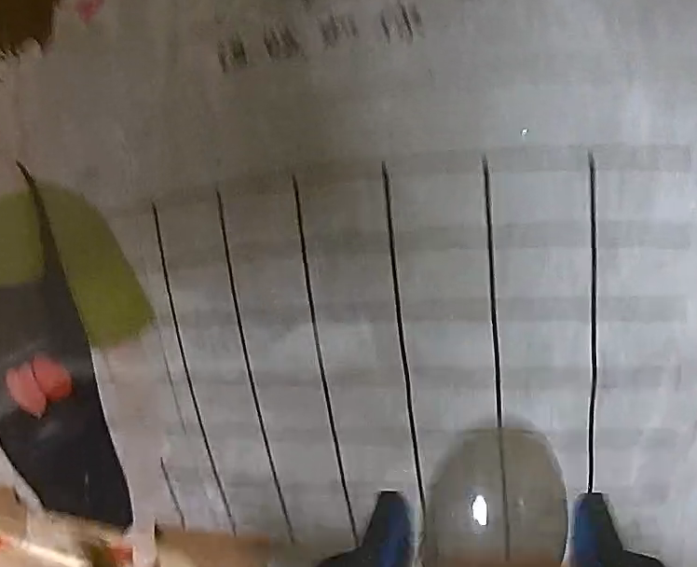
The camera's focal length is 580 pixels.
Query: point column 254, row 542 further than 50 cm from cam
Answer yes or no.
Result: No
